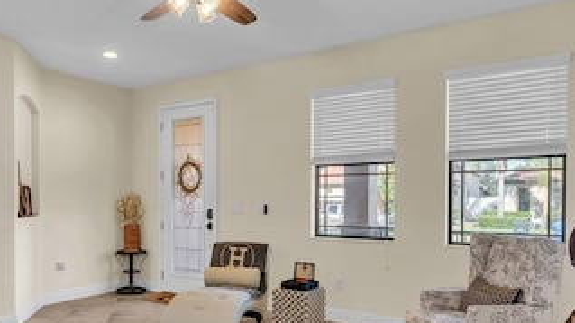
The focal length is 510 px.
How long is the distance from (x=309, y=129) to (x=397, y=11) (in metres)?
1.51

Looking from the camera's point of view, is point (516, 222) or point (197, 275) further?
point (197, 275)

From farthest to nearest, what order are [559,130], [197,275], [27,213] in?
[197,275] → [27,213] → [559,130]

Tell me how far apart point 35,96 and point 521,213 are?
489cm

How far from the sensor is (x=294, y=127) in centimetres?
551

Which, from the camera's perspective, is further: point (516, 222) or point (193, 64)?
point (193, 64)

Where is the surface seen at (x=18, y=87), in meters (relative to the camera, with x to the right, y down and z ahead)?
(-2.63, -0.72, 4.83)

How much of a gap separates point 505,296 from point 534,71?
191 centimetres

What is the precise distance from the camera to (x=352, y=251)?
5.07 metres

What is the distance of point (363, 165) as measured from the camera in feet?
16.9

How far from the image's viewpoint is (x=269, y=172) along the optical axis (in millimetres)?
5659

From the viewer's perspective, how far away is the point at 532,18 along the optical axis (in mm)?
4385

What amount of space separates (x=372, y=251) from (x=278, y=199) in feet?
3.91

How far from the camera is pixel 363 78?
5.12 metres

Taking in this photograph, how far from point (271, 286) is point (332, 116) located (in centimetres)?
195

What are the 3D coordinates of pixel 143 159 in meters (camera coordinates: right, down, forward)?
(-1.95, -0.02, 6.75)

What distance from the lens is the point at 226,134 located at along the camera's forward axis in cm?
600

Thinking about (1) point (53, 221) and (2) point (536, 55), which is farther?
(1) point (53, 221)

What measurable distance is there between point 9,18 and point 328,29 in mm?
2730

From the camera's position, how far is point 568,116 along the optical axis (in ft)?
13.8

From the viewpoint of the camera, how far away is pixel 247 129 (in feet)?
19.2

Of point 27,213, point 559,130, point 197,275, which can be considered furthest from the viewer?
point 197,275

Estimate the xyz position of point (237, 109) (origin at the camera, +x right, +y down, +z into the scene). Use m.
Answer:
(-0.60, -0.59, 5.94)
